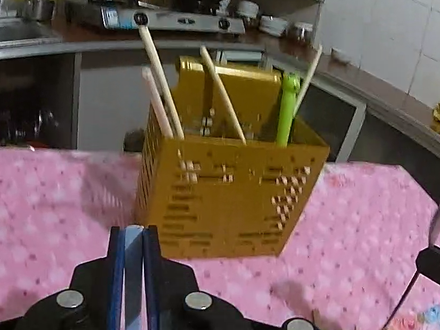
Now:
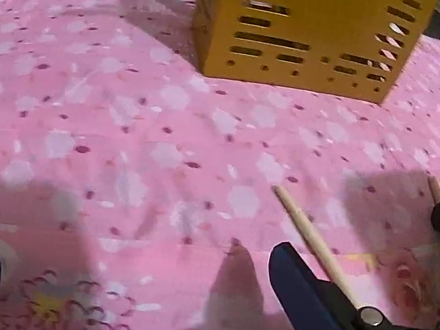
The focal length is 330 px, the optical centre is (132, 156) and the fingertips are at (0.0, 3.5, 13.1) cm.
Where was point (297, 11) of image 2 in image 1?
[202, 216]
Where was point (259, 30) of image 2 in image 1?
[177, 231]
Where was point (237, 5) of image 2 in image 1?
[160, 218]
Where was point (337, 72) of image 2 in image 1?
[237, 245]
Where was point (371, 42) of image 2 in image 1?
[261, 223]
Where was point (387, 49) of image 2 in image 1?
[275, 223]
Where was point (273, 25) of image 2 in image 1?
[186, 227]
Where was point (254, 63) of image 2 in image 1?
[174, 249]
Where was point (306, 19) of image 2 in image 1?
[210, 219]
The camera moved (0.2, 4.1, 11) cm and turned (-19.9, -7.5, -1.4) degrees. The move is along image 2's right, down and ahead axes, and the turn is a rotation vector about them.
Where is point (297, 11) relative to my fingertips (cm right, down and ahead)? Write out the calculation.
In image 1: (202, 216)
Lens distortion: too large to triangulate
Estimated depth ≈ 15.7 cm
Right of the camera ≈ 9.4 cm
Down from the camera ≈ -8.2 cm
Offset = (right, down, depth) - fingertips = (9.4, -8.2, 15.7) - (0.0, 3.5, 13.1) = (9.4, -11.7, 2.6) cm
Would the fingertips close on that exact spot? no
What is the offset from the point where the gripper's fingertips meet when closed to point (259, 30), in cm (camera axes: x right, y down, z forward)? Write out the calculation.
In image 1: (177, 231)
Lens distortion: too large to triangulate
Estimated depth ≈ 17.1 cm
Right of the camera ≈ 7.4 cm
Down from the camera ≈ -7.3 cm
Offset = (right, down, depth) - fingertips = (7.4, -7.3, 17.1) - (0.0, 3.5, 13.1) = (7.4, -10.8, 4.0) cm
Would the fingertips close on that exact spot? no
